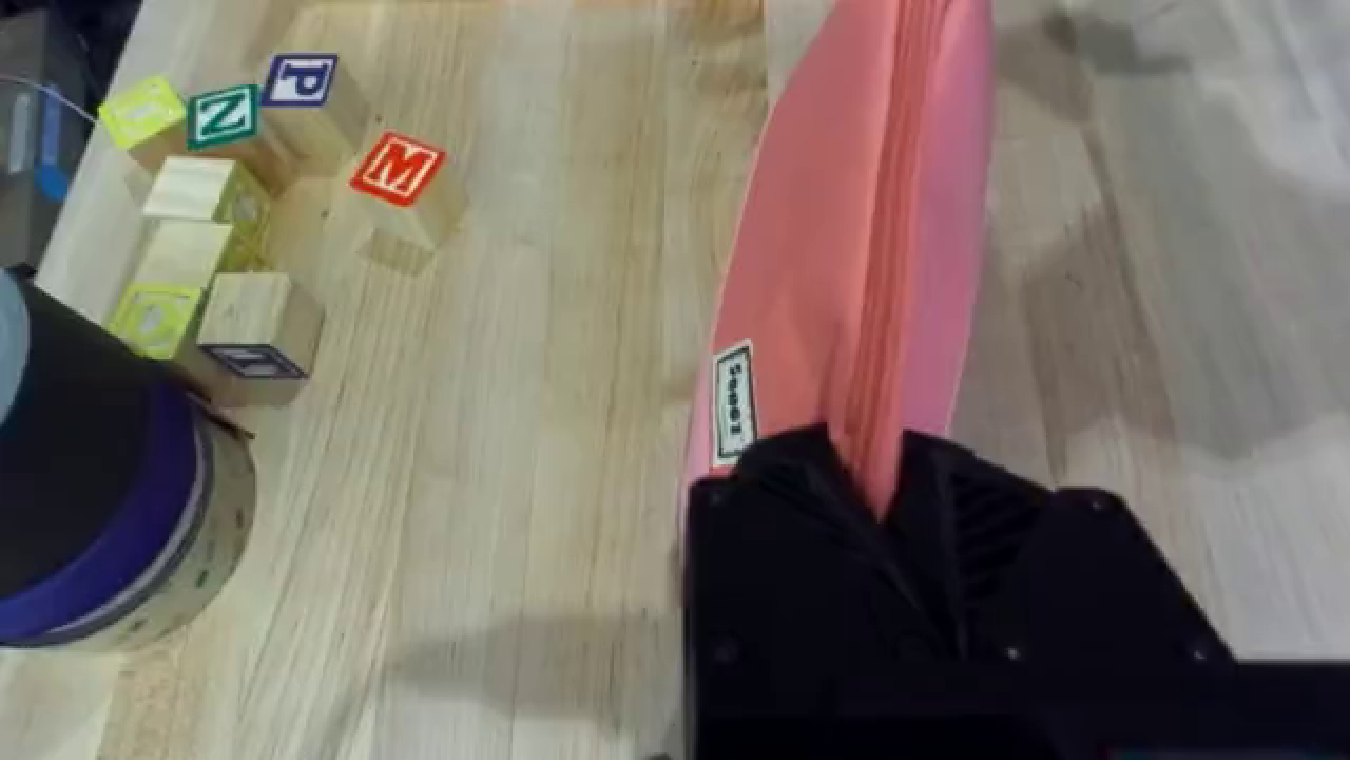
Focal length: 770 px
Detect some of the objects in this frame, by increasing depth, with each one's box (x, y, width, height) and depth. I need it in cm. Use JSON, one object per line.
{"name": "wooden letter block", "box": [198, 272, 125, 108], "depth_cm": 27.8}
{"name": "wooden letter block", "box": [133, 220, 129, 69], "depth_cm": 29.3}
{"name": "wooden letter block", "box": [350, 133, 114, 116], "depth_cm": 29.7}
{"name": "wooden letter block", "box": [143, 156, 129, 112], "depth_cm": 30.4}
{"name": "wooden letter block", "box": [188, 84, 105, 110], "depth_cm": 31.7}
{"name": "wooden letter block", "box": [262, 53, 107, 122], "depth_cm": 31.8}
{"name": "wooden letter block", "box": [99, 76, 89, 97], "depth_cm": 32.0}

